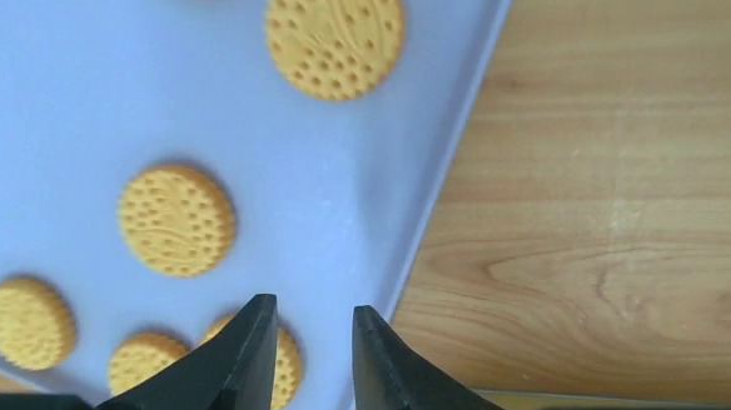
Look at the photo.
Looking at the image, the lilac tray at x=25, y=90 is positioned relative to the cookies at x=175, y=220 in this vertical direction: up.
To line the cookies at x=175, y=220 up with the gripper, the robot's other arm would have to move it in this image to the right.
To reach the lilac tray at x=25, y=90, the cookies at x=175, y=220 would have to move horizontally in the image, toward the left.
